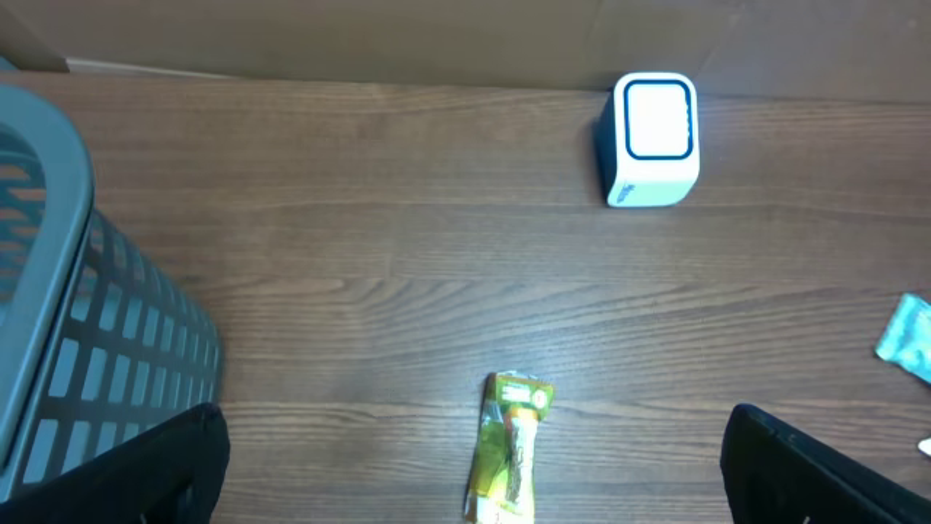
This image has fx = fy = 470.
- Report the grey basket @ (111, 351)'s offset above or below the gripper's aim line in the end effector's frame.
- down by 8.5cm
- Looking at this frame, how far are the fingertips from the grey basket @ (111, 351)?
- roughly 25.7cm
